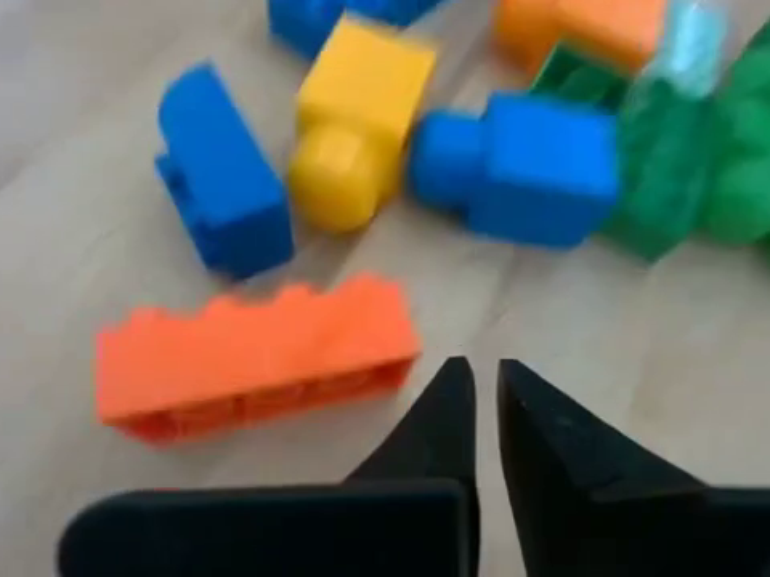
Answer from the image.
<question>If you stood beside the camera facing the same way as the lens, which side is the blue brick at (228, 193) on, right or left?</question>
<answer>left</answer>
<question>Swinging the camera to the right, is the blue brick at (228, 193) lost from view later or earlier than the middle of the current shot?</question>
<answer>earlier</answer>
